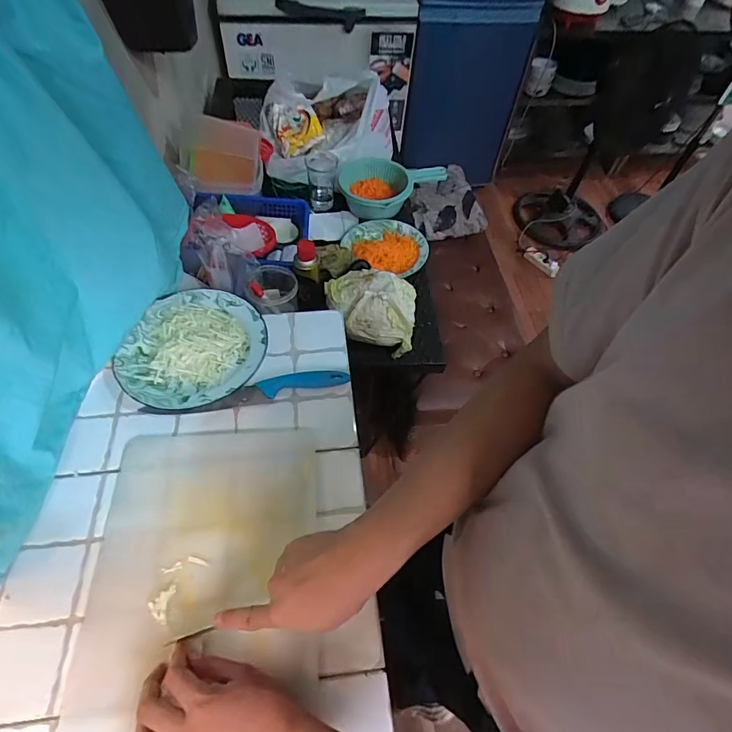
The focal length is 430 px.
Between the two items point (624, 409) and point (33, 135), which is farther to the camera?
point (33, 135)

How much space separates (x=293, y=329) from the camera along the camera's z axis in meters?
0.690

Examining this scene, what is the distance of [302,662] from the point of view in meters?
0.446

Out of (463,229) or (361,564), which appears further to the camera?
(463,229)

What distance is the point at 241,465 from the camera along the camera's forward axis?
557 mm

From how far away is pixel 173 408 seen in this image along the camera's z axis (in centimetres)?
58.0

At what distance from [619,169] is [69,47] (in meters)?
2.421

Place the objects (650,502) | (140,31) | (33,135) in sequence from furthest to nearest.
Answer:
1. (140,31)
2. (33,135)
3. (650,502)

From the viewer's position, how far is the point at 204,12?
1479mm

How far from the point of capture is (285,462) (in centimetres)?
56.9

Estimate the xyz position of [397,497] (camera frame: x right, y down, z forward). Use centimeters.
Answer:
(2.9, 12.3, 40.1)

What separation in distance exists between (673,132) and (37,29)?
2754 mm

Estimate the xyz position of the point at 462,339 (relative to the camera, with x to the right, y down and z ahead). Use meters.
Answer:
(0.293, -0.081, 1.302)

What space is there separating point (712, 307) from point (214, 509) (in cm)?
51.4

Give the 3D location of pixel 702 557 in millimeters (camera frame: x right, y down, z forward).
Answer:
(148, 84, 189)

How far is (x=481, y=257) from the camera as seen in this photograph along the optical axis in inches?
59.89

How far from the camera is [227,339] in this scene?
25.66 inches

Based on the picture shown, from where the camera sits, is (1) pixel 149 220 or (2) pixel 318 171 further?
(2) pixel 318 171

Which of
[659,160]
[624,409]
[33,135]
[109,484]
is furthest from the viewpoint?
[659,160]

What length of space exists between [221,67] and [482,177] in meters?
1.593

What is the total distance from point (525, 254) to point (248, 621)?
203.3 cm

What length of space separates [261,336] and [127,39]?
677 millimetres

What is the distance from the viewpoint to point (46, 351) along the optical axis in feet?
1.559
